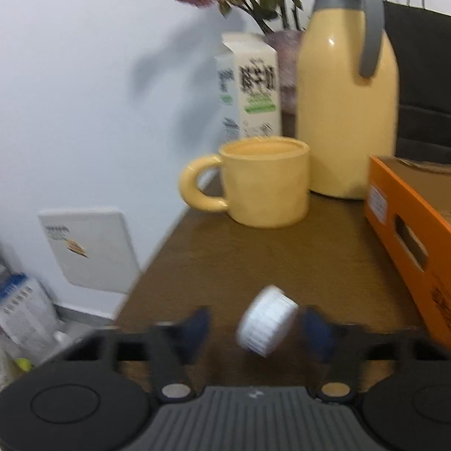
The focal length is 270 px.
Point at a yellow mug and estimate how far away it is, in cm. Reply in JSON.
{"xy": [265, 172], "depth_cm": 25.0}
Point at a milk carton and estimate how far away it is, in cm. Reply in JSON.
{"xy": [245, 61], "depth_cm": 32.4}
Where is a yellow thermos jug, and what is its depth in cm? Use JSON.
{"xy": [346, 63], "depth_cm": 23.9}
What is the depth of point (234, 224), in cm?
29.3
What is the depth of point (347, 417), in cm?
4.9
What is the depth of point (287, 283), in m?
0.211
